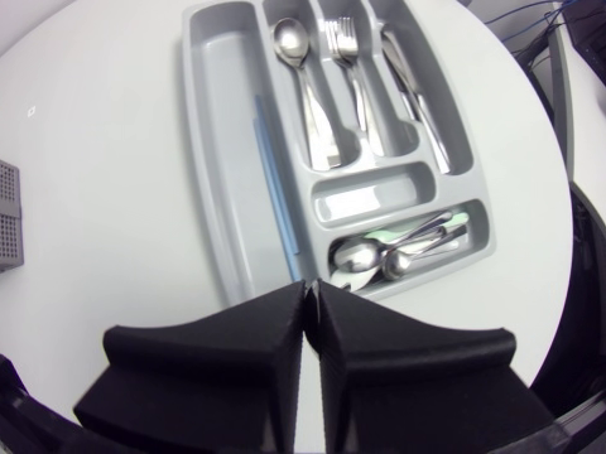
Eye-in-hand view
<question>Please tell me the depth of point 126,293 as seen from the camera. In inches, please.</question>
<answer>The depth is 10.3 in.</answer>
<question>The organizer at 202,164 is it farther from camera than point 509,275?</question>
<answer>no</answer>
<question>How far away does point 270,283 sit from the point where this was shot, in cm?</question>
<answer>The depth is 27.7 cm.</answer>
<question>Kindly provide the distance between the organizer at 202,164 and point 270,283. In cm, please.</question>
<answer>About 12.9 cm apart.</answer>
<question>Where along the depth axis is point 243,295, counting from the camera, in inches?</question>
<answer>I'd estimate 10.0 in.</answer>
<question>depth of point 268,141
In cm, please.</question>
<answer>The depth is 28.8 cm.</answer>
